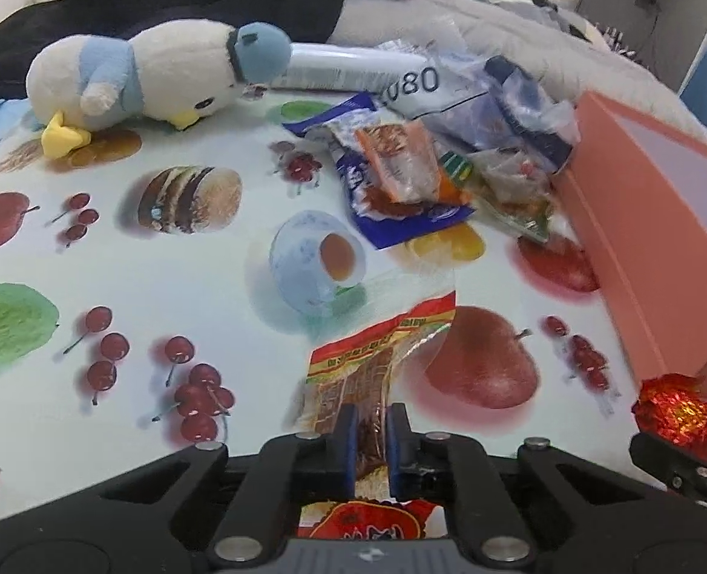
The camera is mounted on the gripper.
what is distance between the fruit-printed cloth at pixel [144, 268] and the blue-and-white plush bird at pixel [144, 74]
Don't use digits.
One hundred ninety-seven millimetres.
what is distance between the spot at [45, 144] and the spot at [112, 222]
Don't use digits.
One hundred twenty-five millimetres.
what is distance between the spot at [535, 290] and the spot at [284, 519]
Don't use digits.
Three hundred twelve millimetres.
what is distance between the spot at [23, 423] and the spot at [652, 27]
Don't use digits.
Two thousand four hundred thirty millimetres.
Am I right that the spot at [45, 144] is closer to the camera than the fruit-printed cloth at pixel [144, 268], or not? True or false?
False.
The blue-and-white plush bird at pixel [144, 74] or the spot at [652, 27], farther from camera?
The spot at [652, 27].
